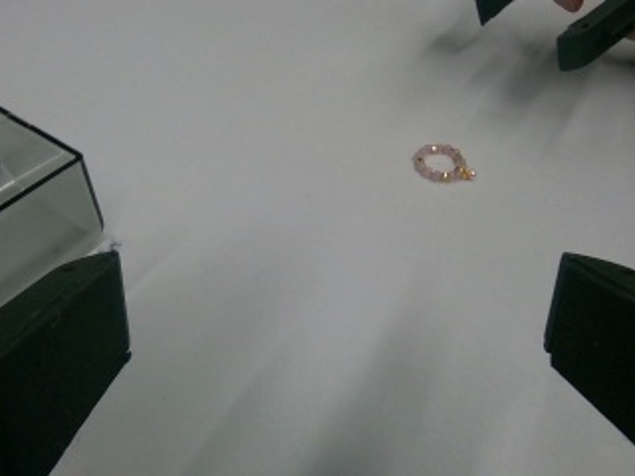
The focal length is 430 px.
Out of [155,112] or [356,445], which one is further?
[155,112]

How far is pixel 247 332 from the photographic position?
15.5cm

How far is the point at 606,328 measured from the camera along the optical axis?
75mm

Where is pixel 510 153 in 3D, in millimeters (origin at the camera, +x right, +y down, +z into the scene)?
(107, -47, 243)

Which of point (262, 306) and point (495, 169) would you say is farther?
point (495, 169)

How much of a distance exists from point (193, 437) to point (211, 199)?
0.101m

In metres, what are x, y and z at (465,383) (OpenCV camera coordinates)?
(0.052, 0.052, 0.154)

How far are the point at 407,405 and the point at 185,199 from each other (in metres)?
0.124

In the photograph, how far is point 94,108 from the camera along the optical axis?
0.725ft

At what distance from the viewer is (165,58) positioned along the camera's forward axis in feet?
0.850

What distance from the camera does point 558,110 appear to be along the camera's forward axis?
278mm

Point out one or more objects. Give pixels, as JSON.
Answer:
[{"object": "bead ring", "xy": [441, 163]}]

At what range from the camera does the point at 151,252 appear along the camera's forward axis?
17.1cm

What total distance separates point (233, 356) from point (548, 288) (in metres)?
0.134

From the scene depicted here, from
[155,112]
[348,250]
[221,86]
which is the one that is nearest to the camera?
[348,250]

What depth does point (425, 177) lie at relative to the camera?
0.724ft

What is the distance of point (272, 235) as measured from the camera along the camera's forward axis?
18.5cm

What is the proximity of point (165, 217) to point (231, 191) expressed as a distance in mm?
32
